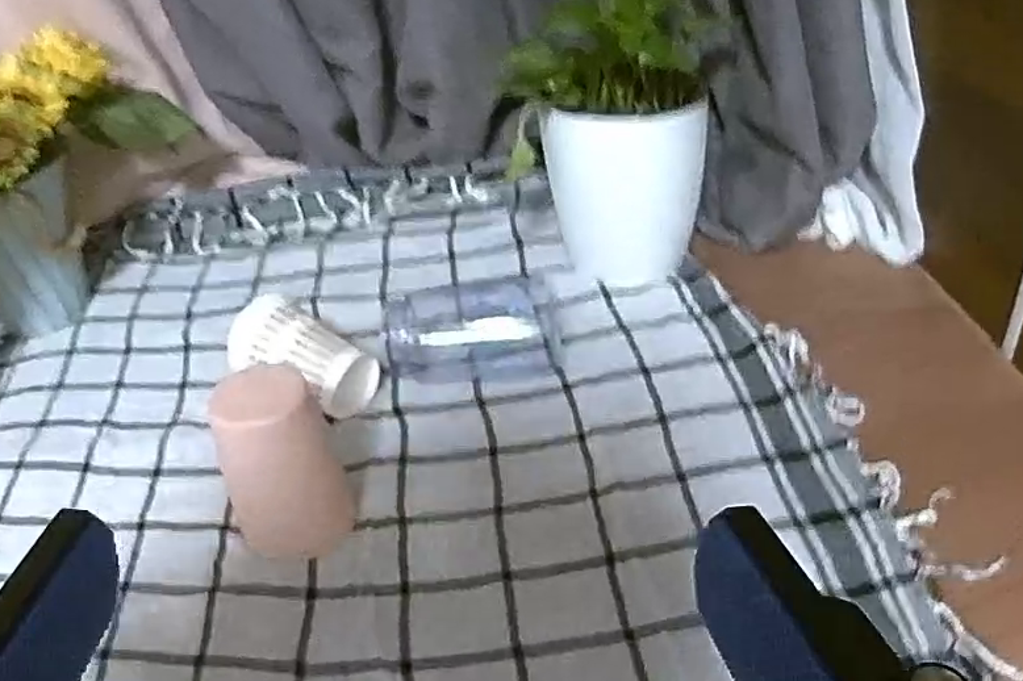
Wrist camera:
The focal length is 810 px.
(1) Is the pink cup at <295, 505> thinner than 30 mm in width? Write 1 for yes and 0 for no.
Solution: 0
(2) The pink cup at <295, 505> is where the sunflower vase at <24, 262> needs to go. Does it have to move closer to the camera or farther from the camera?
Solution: closer
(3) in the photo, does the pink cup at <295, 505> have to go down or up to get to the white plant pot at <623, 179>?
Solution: up
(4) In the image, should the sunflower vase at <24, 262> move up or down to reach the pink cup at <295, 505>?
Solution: down
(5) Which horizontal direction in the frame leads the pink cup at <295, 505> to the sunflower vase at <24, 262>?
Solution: left
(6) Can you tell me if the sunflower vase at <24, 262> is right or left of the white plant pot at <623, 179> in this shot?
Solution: left
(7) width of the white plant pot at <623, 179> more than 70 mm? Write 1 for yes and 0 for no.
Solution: 1
